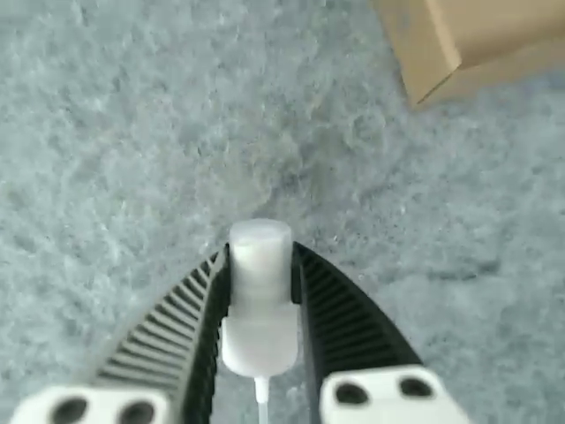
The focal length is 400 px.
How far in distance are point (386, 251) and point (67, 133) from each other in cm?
19.8

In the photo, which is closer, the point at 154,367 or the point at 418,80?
the point at 154,367

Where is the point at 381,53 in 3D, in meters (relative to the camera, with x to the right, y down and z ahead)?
(0.061, -0.098, 0.243)

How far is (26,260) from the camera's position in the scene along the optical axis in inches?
8.36

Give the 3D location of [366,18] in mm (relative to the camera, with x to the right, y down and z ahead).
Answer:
(53, -121, 247)

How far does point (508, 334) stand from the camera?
0.209 metres

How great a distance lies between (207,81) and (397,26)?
114 mm

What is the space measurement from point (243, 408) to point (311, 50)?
8.19 inches

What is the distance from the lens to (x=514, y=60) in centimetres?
19.9

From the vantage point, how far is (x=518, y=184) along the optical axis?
0.755 ft

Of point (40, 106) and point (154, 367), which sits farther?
point (40, 106)

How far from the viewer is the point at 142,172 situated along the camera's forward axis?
0.737 feet

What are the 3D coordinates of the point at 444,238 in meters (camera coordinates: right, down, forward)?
(0.091, 0.013, 0.222)

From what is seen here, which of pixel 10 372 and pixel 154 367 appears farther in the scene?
pixel 10 372

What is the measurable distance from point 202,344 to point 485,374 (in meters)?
0.172

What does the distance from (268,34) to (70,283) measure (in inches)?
7.29

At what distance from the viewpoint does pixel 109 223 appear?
0.702ft

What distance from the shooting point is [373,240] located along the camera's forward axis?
22.0 centimetres

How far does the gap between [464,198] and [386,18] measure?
0.113 m

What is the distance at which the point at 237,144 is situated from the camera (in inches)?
9.08

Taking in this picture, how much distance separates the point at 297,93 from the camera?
9.45 inches
